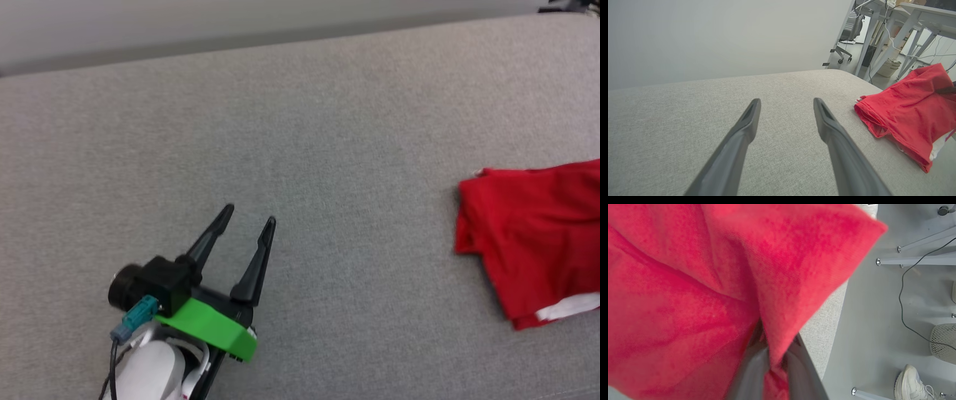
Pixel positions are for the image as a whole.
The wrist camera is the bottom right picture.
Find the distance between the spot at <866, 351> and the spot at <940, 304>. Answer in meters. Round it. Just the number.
0.8

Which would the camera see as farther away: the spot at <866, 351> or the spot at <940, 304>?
spot at <940, 304>

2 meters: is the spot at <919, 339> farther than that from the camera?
no

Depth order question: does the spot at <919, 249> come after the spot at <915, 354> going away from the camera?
no

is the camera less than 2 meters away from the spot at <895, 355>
yes

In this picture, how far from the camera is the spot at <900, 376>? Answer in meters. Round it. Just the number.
1.3

